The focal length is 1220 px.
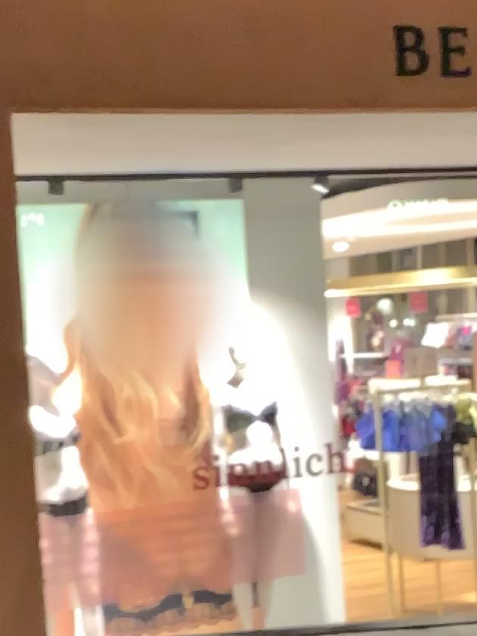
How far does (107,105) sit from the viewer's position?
156 inches

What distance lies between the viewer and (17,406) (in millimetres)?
3816

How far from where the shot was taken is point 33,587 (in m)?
3.84

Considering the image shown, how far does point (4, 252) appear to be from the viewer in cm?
381

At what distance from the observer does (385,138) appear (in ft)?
15.4

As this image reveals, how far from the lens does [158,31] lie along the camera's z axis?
4.07 m

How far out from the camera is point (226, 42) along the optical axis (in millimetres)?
4172

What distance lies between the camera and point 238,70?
4176 mm
